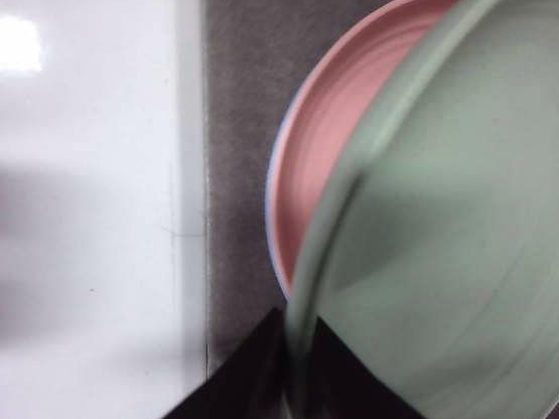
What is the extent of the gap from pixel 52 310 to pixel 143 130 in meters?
0.097

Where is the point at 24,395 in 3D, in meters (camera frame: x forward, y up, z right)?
(0.222, -0.090, -0.123)

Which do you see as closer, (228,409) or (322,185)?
(228,409)

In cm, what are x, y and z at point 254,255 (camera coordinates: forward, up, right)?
(24.3, -2.5, -1.3)

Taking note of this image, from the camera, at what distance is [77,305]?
0.733 ft

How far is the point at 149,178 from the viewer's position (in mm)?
224

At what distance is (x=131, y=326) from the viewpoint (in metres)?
0.231

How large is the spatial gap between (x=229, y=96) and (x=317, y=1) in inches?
2.63

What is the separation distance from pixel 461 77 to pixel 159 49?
0.147 metres

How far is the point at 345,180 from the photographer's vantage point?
9.2 cm

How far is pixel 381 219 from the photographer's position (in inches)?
5.15

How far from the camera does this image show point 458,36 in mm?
92

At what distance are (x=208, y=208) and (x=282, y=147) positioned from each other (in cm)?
5.1

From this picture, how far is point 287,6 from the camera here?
0.754 feet

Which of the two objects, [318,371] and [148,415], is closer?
[318,371]

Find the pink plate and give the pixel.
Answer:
(342, 125)

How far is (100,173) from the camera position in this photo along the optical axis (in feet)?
0.717

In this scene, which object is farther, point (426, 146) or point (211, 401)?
point (426, 146)
